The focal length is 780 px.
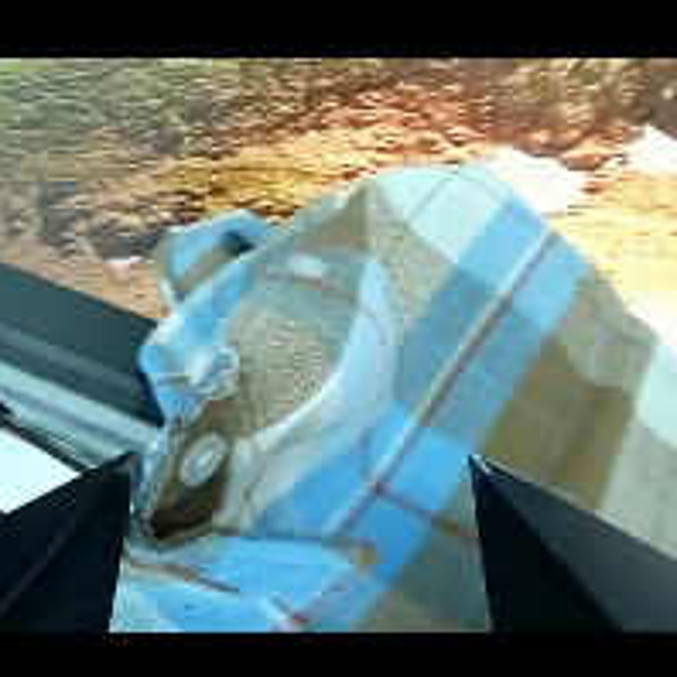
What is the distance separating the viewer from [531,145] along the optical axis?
405 millimetres

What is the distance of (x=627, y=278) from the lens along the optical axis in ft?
1.282

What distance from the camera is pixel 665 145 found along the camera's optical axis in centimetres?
38.8

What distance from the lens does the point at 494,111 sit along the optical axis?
1.345ft

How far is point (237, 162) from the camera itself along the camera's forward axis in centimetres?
43.0

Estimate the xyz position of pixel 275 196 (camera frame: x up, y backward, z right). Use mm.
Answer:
(76, -423, -34)

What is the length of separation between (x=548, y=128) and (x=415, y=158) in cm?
6.6

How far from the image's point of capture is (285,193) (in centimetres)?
42.2

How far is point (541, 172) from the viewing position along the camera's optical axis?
0.403 m

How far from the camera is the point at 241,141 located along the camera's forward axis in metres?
0.433

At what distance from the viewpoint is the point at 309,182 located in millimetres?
421

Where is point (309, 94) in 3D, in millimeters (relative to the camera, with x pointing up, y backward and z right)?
(132, -433, -16)

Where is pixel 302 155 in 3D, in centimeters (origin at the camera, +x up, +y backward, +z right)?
(9.7, -42.5, -1.9)
